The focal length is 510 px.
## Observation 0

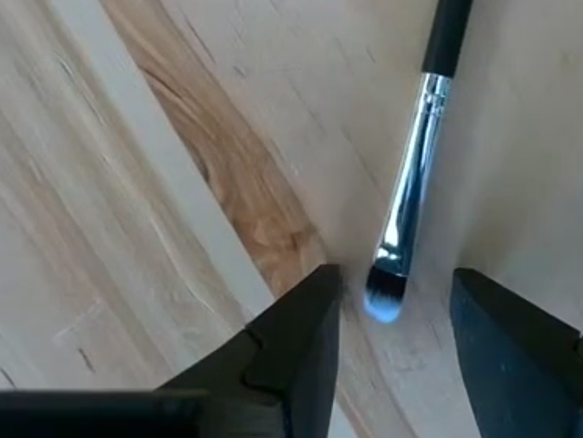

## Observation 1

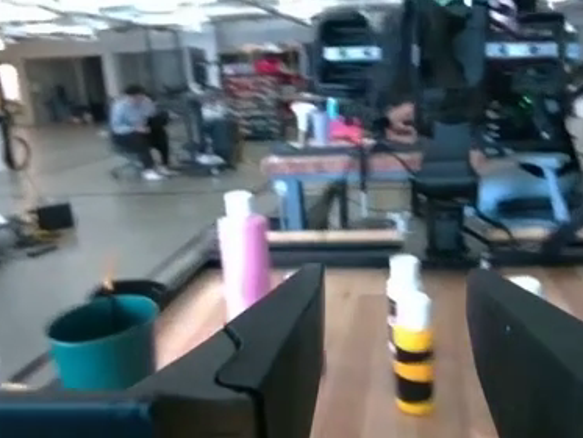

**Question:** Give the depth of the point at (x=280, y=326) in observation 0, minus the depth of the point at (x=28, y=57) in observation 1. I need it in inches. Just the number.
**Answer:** -211.0

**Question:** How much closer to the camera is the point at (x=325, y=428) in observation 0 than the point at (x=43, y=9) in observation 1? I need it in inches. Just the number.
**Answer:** 205.4

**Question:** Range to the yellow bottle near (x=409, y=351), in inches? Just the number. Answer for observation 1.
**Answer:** 15.8

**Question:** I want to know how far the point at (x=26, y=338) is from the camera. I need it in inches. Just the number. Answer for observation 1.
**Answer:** 104.5

